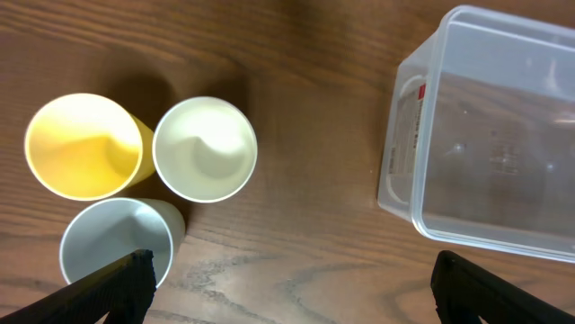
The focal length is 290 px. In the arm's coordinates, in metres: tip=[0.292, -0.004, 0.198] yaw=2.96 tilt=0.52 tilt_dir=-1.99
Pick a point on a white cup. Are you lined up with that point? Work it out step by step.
White cup: at (204, 145)
Going straight down, the gripper lands at: (261, 204)
Gap right in the picture ≈ -0.059 m
Gap up in the picture ≈ 0.059 m
Picture right, in the arm's axes = (cos(yaw), sin(yaw)) = (cos(2.96), sin(2.96)) = (-0.984, 0.181)
Picture up, in the arm's axes = (-sin(yaw), cos(yaw)) = (-0.181, -0.984)
Move = gap right * picture right + gap up * picture up = -0.059 * (-0.984, 0.181) + 0.059 * (-0.181, -0.984) = (0.047, -0.069) m
Goal = tip + move = (0.292, -0.004) + (0.047, -0.069) = (0.339, -0.073) m
Length of the move = sqrt(0.047^2 + (-0.069)^2) = 0.083 m
Lined up (within 0.02 m)? 0.083 >= 0.02, so no
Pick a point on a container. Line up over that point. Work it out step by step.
Container: at (478, 179)
Going straight down, the gripper lands at: (261, 204)
Gap right in the picture ≈ 0.246 m
Gap up in the picture ≈ 0.028 m
Picture right, in the arm's axes = (cos(yaw), sin(yaw)) = (cos(2.96), sin(2.96)) = (-0.984, 0.181)
Picture up, in the arm's axes = (-sin(yaw), cos(yaw)) = (-0.181, -0.984)
Move = gap right * picture right + gap up * picture up = 0.246 * (-0.984, 0.181) + 0.028 * (-0.181, -0.984) = (-0.247, 0.017) m
Goal = tip + move = (0.292, -0.004) + (-0.247, 0.017) = (0.045, 0.013) m
Length of the move = sqrt((-0.247)^2 + 0.017^2) = 0.248 m
Lined up to begin with (within 0.02 m)? 0.248 >= 0.02, so no
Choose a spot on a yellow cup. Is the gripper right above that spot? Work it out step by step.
Yellow cup: at (88, 140)
Going straight down, the gripper lands at: (261, 204)
Gap right in the picture ≈ -0.156 m
Gap up in the picture ≈ 0.059 m
Picture right, in the arm's axes = (cos(yaw), sin(yaw)) = (cos(2.96), sin(2.96)) = (-0.984, 0.181)
Picture up, in the arm's axes = (-sin(yaw), cos(yaw)) = (-0.181, -0.984)
Move = gap right * picture right + gap up * picture up = -0.156 * (-0.984, 0.181) + 0.059 * (-0.181, -0.984) = (0.143, -0.086) m
Goal = tip + move = (0.292, -0.004) + (0.143, -0.086) = (0.435, -0.090) m
Length of the move = sqrt(0.143^2 + (-0.086)^2) = 0.167 m
Lined up (within 0.02 m)? 0.167 >= 0.02, so no
